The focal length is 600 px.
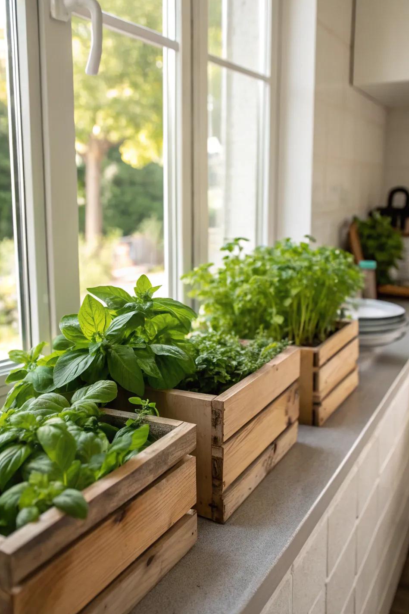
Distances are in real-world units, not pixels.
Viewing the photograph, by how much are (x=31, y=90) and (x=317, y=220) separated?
125 centimetres

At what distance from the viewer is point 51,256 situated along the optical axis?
1081mm

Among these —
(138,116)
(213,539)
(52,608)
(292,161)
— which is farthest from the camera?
(138,116)

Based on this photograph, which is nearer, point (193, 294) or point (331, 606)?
point (331, 606)

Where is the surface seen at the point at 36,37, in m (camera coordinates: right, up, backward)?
(-0.28, 0.46, -1.02)

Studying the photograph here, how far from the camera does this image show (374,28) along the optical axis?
7.18ft

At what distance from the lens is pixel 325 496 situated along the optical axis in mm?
977

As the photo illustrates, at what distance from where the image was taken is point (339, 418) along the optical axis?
1.31m

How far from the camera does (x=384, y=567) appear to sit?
1.67 meters

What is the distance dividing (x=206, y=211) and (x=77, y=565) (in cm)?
114

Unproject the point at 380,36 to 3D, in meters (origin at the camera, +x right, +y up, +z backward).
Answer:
(0.64, 0.98, -2.19)

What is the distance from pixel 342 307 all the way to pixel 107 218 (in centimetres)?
660

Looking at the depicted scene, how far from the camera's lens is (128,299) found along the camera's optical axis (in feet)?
2.96

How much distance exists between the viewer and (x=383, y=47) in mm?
2188

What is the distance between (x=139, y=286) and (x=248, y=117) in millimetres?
1097

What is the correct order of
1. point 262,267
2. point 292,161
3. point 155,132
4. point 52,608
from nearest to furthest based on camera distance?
point 52,608 → point 262,267 → point 155,132 → point 292,161

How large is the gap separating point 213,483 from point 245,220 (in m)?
1.15

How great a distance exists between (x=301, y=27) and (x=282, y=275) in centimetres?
104

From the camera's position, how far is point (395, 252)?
246cm

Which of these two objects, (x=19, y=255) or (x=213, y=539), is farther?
(x=19, y=255)

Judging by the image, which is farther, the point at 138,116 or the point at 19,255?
the point at 138,116

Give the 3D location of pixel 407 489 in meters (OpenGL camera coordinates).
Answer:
(0.67, -0.60, -1.98)
